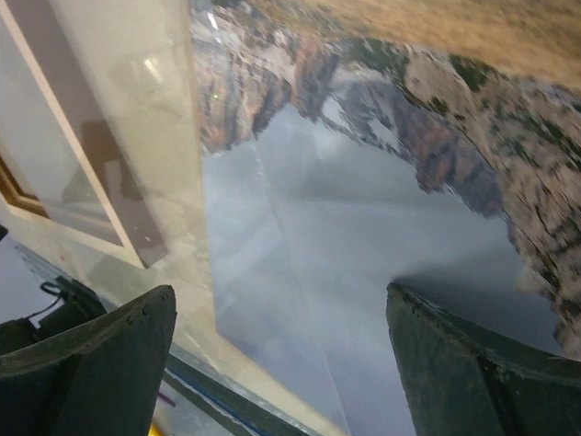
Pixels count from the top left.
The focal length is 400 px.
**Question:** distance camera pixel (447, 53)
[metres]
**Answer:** 0.096 m.

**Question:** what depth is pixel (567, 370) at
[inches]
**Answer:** 2.6 in.

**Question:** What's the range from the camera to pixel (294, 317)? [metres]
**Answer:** 0.206 m.

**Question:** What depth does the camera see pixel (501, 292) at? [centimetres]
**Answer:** 12.1 cm.

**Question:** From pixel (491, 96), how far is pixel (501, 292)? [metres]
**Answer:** 0.060 m.

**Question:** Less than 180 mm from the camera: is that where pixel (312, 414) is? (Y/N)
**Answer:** N.

